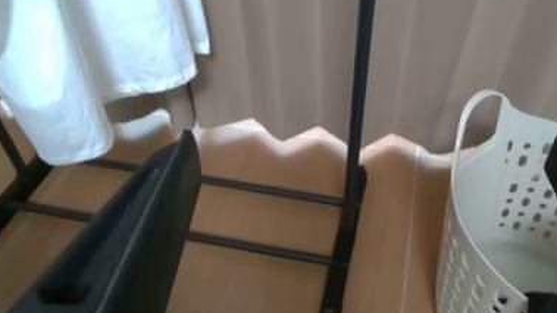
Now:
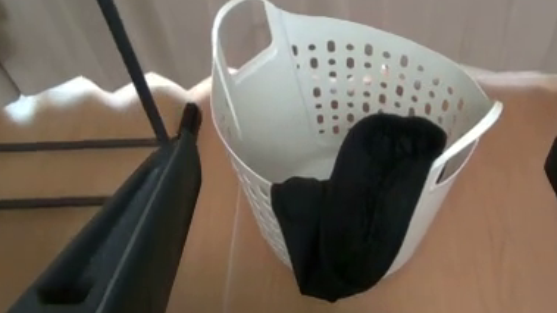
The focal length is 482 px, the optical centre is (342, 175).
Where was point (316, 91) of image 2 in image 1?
[513, 187]
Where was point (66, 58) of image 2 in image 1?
[248, 100]
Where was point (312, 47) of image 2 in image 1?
[527, 146]
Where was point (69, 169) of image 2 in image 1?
[236, 210]
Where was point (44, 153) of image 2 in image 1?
[213, 188]
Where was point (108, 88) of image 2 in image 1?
[278, 135]
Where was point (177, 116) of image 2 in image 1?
[341, 175]
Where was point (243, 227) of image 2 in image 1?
[410, 308]
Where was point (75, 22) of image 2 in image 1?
[276, 72]
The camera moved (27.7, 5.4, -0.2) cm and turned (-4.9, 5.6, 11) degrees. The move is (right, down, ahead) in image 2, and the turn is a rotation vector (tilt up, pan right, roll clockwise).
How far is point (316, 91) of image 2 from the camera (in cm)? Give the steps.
Match in image 1: (513, 187)
Lens distortion: small
Without the rotation = (513, 187) rotated by (4.9, -5.6, -11) degrees = (458, 119)
Parallax in x = 458 − 316 = 142 px
Pixels from centre = 458 − 342 = 116 px
Depth = (focal length × move right − pixels from centre × move ahead) / parallax = (482 × 27.7 − 116 × (-0.2)) / 142 = (13351.4 − (-23.2)) / 142 = 13374.6 / 142 = 94.2 cm
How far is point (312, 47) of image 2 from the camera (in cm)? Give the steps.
Match in image 1: (527, 146)
Lens distortion: small
Without the rotation = (527, 146) rotated by (4.9, -5.6, -11) degrees = (464, 76)
Parallax in x = 464 − 312 = 152 px
Pixels from centre = 464 − 342 = 122 px
Depth = (focal length × move right − pixels from centre × move ahead) / parallax = (482 × 27.7 − 122 × (-0.2)) / 152 = (13351.4 − (-24.4)) / 152 = 13375.8 / 152 = 88.0 cm
